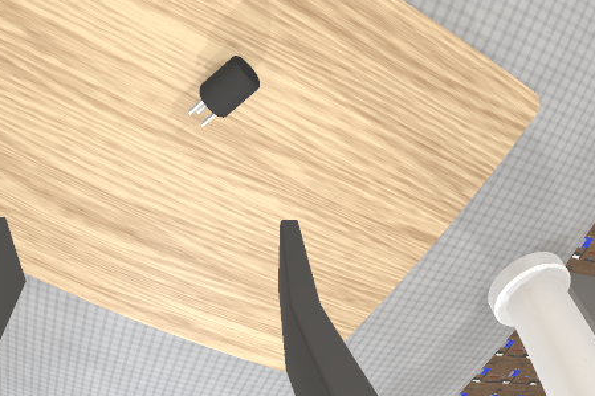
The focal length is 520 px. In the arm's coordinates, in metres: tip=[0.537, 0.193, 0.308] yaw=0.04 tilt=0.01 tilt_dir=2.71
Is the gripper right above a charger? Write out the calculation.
Charger: pixel (227, 89)
Going straight down, the gripper lands at: (205, 16)
Offset right in the picture ≈ 0.015 m
Offset up in the picture ≈ -0.042 m
Picture right, in the arm's axes = (cos(yaw), sin(yaw)) = (cos(0.04), sin(0.04)) = (0.999, 0.040)
Picture up, in the arm's axes = (-sin(yaw), cos(yaw)) = (-0.040, 0.999)
Move = offset right · picture right + offset up · picture up = 0.015 · (0.999, 0.040) + (-0.042) · (-0.040, 0.999) = (0.017, -0.041) m
New position = tip + move = (0.537, 0.193) + (0.017, -0.041) = (0.554, 0.152) m
Length of the move = √(0.017² + (-0.041)²) = 0.044 m
Lined up (within 0.02 m)? 0.044 ≥ 0.02, so no
